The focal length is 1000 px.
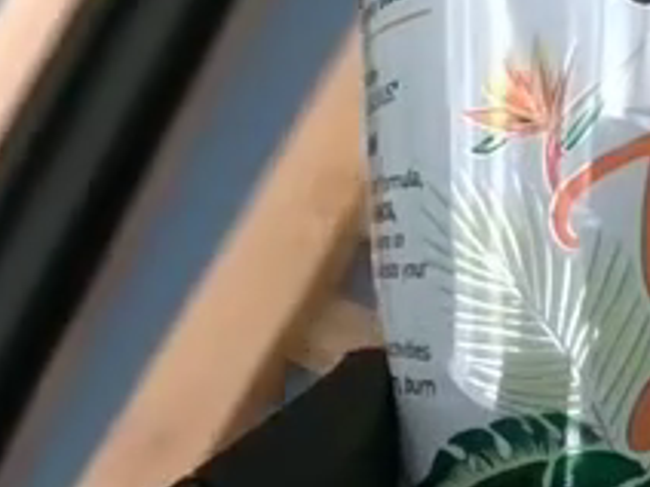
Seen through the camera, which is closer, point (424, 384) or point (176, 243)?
point (424, 384)

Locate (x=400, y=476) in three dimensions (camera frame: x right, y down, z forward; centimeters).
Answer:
(0.7, 2.1, 9.2)

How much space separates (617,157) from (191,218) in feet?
0.417

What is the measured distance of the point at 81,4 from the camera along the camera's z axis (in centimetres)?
19.8

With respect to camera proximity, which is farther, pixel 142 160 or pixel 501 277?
pixel 142 160

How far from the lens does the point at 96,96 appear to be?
19.4cm

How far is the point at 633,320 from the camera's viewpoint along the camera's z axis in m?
0.078

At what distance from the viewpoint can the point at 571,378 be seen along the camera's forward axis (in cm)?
7.9

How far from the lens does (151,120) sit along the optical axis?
0.641 ft

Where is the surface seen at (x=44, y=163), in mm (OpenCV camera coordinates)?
(-49, -15, 194)

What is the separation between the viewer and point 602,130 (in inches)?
3.11

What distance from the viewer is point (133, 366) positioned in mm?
192

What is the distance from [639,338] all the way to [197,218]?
12.8 centimetres

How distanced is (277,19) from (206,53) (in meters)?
0.015

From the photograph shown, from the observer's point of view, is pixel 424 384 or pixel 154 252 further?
pixel 154 252

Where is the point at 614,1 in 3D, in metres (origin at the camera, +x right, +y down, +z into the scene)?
(0.024, -0.020, 0.079)

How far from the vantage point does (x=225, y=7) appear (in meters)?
0.200

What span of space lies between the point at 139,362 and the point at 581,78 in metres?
0.130

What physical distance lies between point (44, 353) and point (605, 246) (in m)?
0.136

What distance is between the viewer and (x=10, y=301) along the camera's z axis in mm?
191

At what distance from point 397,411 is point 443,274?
15 millimetres
